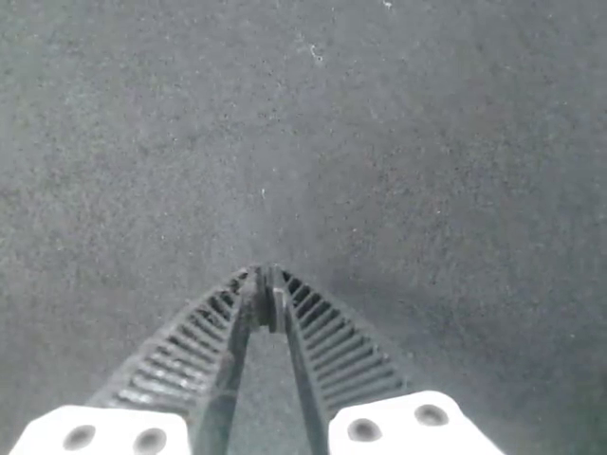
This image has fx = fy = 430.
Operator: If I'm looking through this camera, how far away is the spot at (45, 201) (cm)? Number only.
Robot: 15.6
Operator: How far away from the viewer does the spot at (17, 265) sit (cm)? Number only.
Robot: 15.7
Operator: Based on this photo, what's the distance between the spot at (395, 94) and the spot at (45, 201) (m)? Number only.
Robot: 0.129
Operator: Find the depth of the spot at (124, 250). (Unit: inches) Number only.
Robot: 6.0
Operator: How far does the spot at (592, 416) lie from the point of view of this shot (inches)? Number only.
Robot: 5.2
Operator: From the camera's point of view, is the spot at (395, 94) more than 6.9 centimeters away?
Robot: Yes.
